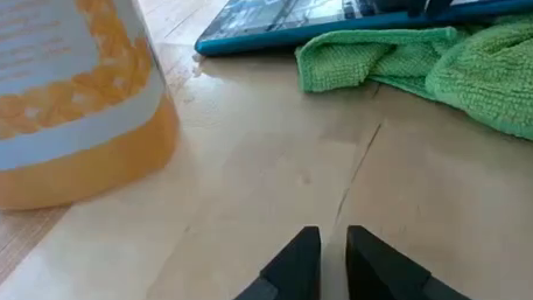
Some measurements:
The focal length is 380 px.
How far does the orange bottle at (33, 79) lie from the point of view of this shot?
Answer: The range from the camera to the orange bottle at (33, 79) is 0.111 m.
